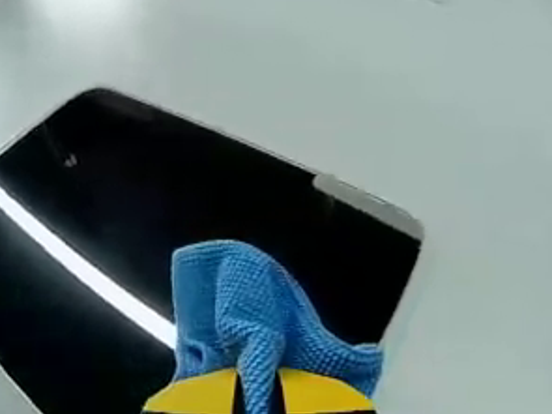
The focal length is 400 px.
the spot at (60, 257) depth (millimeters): 156
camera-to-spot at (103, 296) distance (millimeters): 146
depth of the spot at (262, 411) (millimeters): 91
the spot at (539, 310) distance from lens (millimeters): 150
